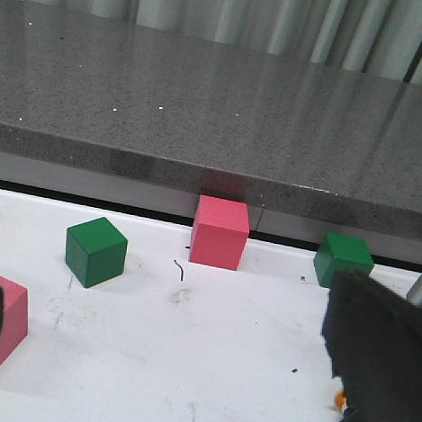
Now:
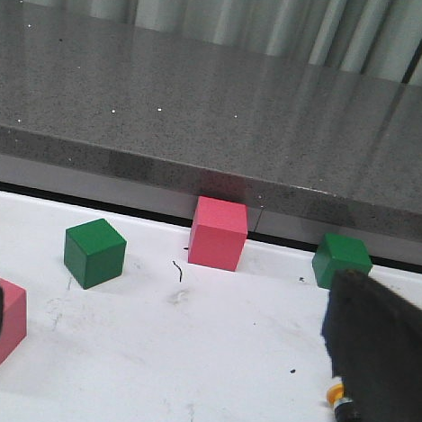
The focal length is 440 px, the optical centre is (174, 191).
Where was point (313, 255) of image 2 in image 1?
[314, 254]
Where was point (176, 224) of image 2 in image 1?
[178, 223]
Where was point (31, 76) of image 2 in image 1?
[32, 75]
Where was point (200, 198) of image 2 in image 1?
[201, 197]
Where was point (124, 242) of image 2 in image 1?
[125, 241]
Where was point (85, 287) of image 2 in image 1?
[86, 286]
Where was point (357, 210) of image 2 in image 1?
[359, 209]
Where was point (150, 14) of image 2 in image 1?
[151, 13]
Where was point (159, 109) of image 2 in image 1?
[160, 107]
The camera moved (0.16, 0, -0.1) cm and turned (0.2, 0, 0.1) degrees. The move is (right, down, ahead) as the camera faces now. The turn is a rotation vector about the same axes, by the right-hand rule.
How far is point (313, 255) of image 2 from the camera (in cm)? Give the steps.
Match in image 1: (314, 254)
Lens distortion: small
Corrected for the turn = (314, 254) rotated by (-0.2, 0, -0.1) degrees = (314, 255)
Disparity in x = 314 − 313 = 1 px, too small to triangulate
Depth by eye ≈ 59.0 cm
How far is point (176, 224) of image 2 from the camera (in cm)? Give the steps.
Match in image 1: (178, 223)
Lens distortion: small
Corrected for the turn = (178, 223) rotated by (-0.2, 0, -0.1) degrees = (178, 225)
Disparity in x = 178 − 176 = 2 px, too small to triangulate
Depth by eye ≈ 59.6 cm
